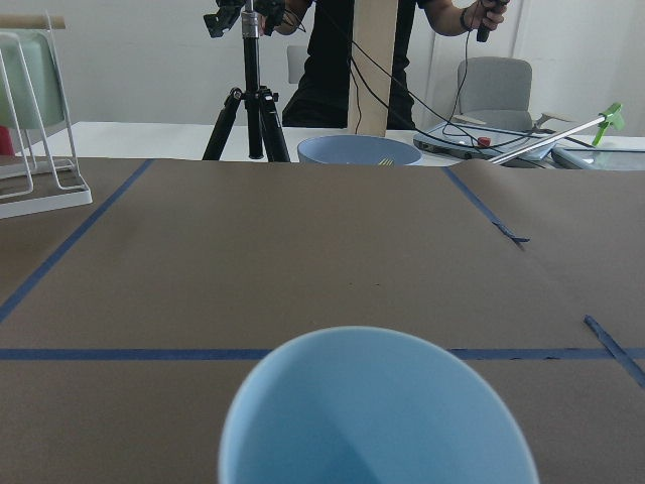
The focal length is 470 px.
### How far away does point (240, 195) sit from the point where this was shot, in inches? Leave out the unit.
20.6

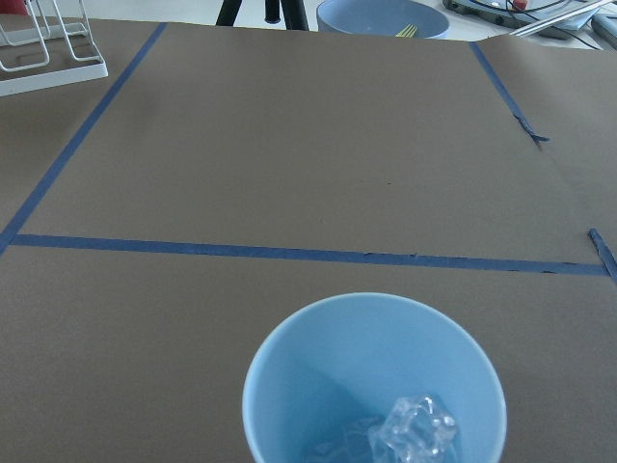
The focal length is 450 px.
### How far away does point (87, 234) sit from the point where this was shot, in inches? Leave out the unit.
11.8

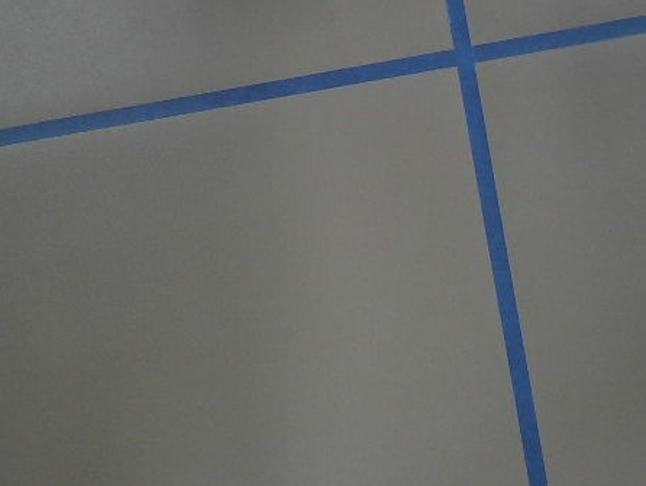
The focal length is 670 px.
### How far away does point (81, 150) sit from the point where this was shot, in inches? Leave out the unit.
15.9

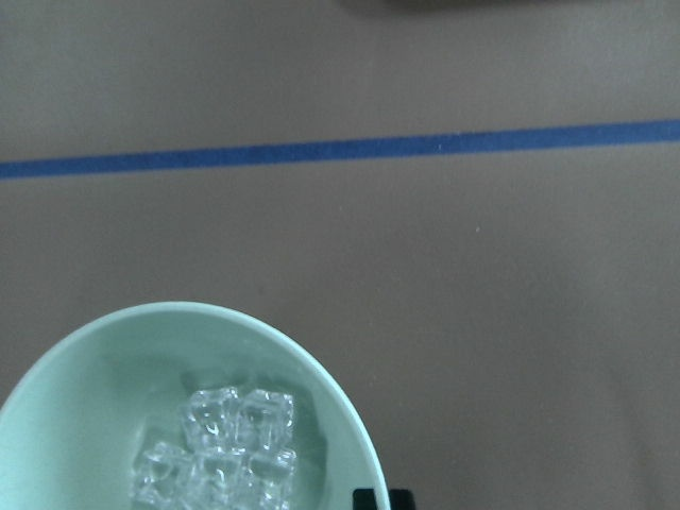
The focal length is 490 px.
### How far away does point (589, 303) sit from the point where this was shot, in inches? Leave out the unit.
8.8

